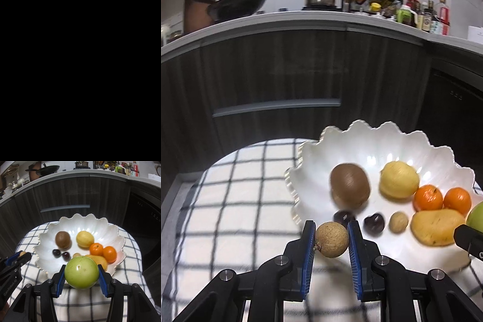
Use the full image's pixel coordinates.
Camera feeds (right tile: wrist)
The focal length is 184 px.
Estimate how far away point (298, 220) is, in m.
0.17
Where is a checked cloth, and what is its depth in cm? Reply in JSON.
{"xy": [228, 203], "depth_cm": 25.6}
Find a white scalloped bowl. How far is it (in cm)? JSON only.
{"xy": [362, 143], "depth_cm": 32.7}
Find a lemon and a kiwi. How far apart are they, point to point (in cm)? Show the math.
Lemon: pixel (398, 180), depth ≈ 24.5 cm
Kiwi: pixel (351, 186), depth ≈ 23.2 cm
Gap in the image plane ≈ 6.8 cm
Depth gap = 24.5 − 23.2 = 1.3 cm
Total distance = √(gap in the image plane² + depth gap²) = √(6.8² + 1.3²) = 6.9 cm
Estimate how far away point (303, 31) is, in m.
0.52
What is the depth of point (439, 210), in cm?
21.5
